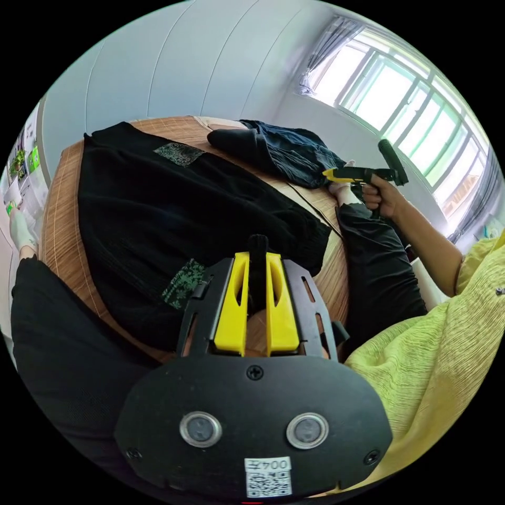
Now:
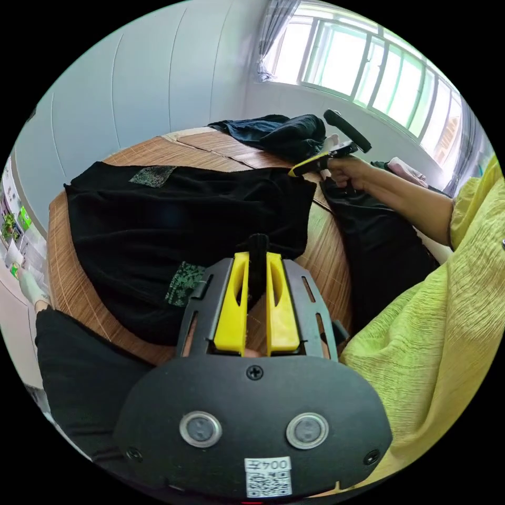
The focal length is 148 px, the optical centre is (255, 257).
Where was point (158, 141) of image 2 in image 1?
[189, 120]
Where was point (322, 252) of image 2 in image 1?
[328, 274]
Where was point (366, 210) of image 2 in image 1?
[375, 244]
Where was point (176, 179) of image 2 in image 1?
[202, 164]
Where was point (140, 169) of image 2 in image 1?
[167, 142]
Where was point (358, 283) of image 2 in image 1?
[355, 309]
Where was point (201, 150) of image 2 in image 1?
hidden
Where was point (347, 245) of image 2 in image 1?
[350, 273]
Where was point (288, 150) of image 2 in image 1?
[312, 168]
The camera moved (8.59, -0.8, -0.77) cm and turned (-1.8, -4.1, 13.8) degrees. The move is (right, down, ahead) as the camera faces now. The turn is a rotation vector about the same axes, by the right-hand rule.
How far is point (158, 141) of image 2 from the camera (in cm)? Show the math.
Match in image 1: (189, 120)
Lens distortion: too large to triangulate
Estimated depth ≈ 89.9 cm
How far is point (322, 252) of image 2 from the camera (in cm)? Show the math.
Match in image 1: (328, 274)
Lens distortion: too large to triangulate
Estimated depth ≈ 56.1 cm
